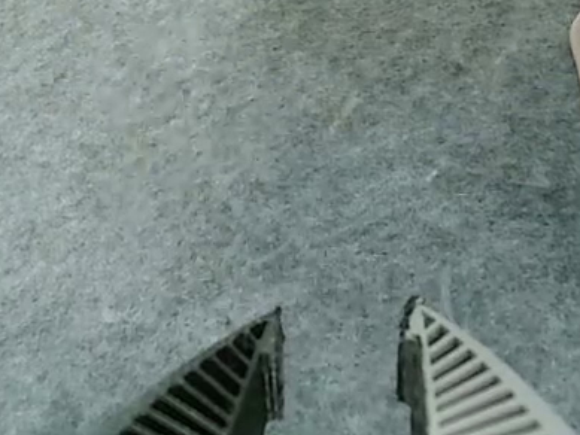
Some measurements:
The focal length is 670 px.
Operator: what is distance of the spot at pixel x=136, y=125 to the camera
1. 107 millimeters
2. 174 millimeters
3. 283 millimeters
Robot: 3. 283 millimeters
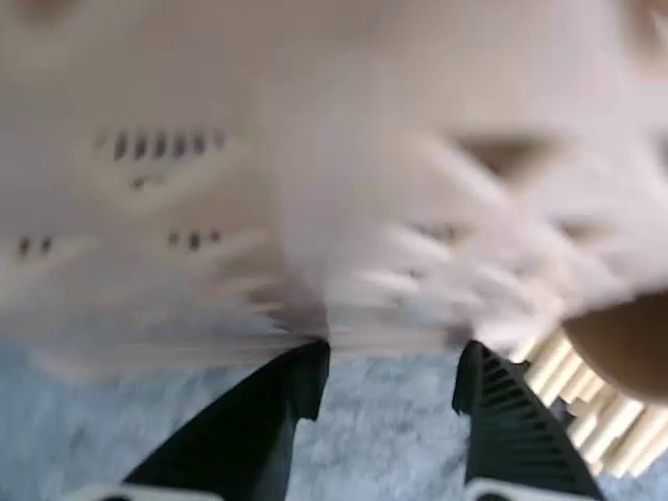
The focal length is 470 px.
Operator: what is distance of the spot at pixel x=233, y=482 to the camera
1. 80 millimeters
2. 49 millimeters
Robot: 1. 80 millimeters
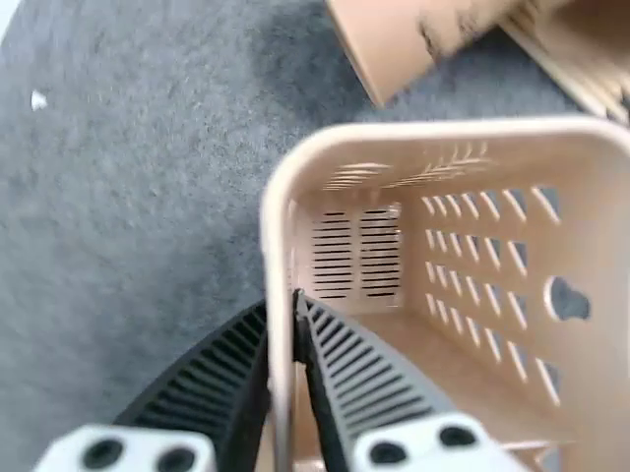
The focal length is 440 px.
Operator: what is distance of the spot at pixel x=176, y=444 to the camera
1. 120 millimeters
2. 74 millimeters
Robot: 2. 74 millimeters
